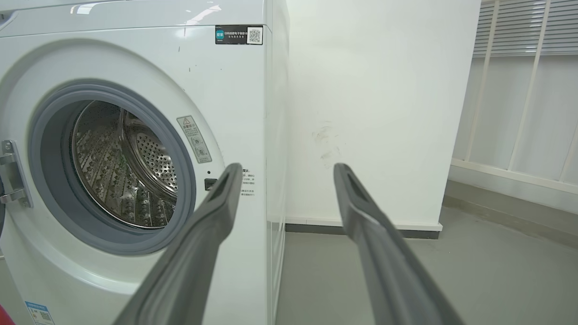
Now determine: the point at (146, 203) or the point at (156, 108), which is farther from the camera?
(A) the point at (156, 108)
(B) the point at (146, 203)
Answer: B
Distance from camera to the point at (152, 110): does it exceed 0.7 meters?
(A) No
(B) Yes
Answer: A
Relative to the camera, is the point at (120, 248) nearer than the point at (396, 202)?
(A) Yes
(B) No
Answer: A
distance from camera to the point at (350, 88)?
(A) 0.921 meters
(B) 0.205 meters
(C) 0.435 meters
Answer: A
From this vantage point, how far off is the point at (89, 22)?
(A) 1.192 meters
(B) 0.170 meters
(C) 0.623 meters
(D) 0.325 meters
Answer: D
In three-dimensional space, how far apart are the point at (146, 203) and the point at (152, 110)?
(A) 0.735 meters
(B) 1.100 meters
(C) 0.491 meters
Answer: C
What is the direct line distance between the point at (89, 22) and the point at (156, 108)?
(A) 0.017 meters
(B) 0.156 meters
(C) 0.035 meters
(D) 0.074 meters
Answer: B
